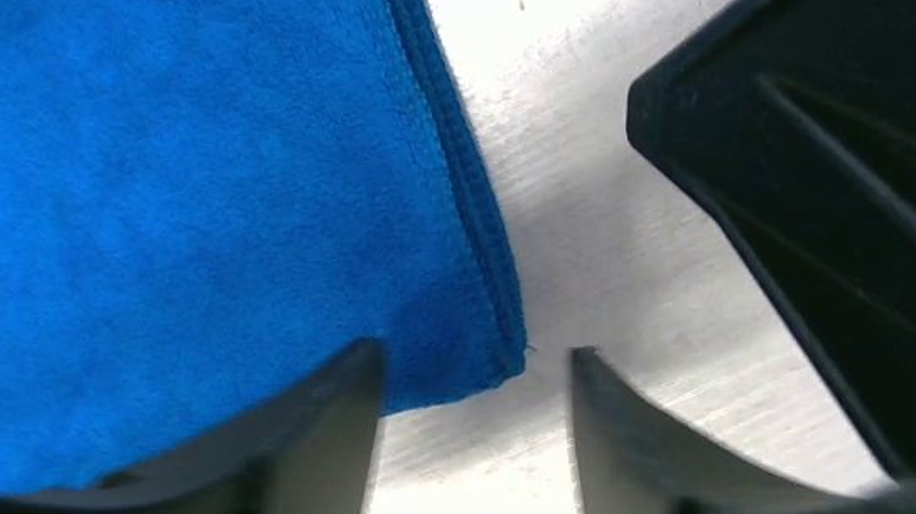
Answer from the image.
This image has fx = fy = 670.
**Question:** I need to know whether the blue towel located at x=223, y=174 is less than 20 cm from the hand's fingertips.
**Answer:** yes

